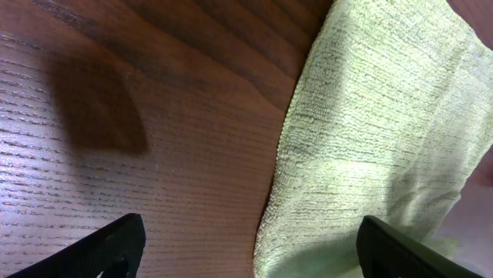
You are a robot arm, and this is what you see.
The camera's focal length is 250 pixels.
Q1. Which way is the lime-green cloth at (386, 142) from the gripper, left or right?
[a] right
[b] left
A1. [a]

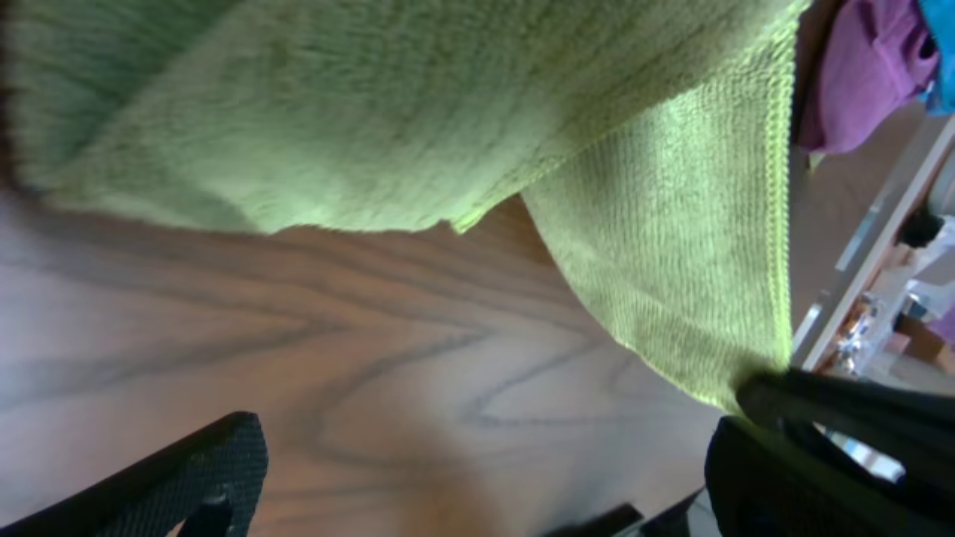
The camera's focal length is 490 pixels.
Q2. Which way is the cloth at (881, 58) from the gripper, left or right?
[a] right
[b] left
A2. [a]

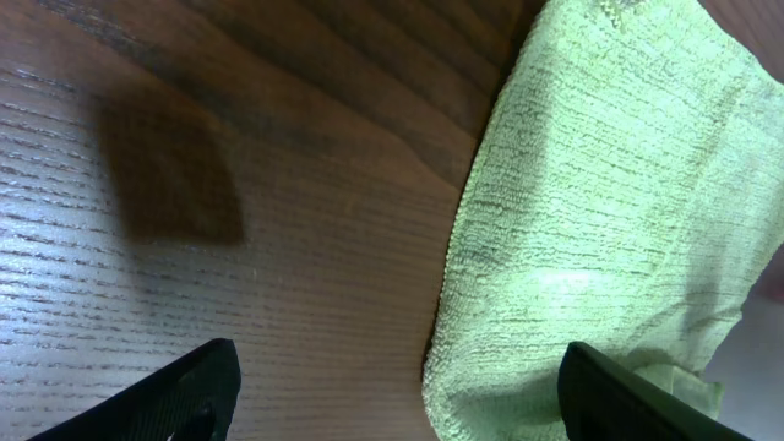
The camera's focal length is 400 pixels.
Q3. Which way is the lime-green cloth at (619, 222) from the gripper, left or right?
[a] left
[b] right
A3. [b]

